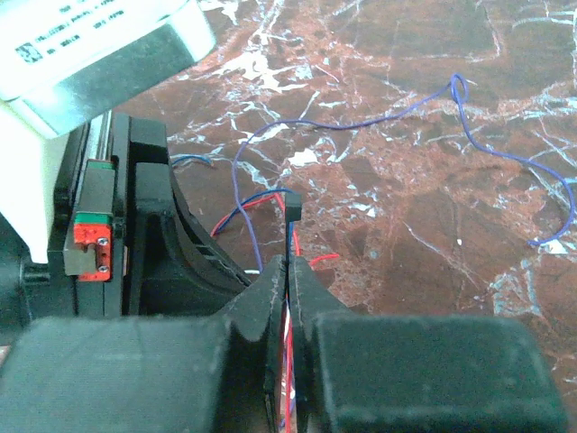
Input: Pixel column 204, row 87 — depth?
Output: Maybe 335 millimeters.
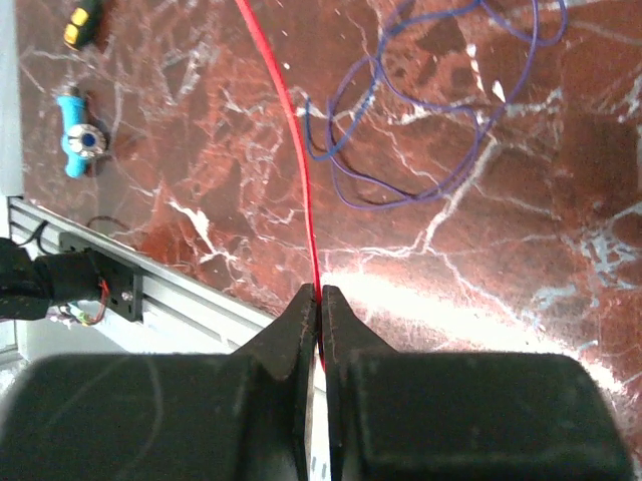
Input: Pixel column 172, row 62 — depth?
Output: Maybe 384 millimeters.
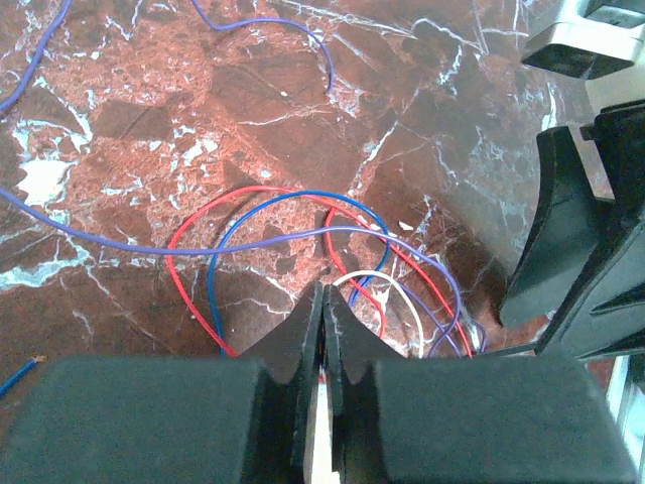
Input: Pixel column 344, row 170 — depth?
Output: Maybe 225 millimeters.
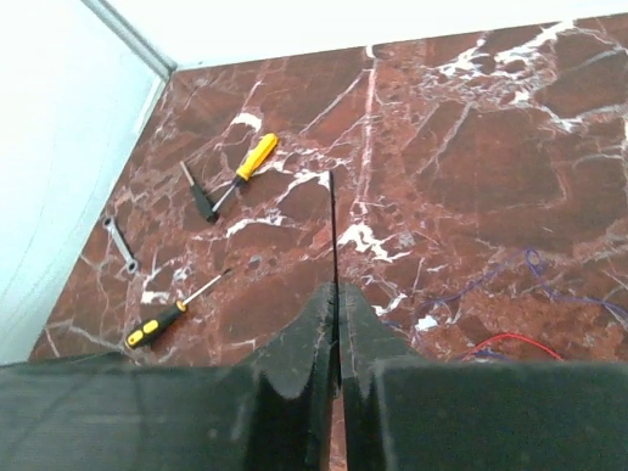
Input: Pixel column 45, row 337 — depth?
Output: Maybe 717 millimeters.
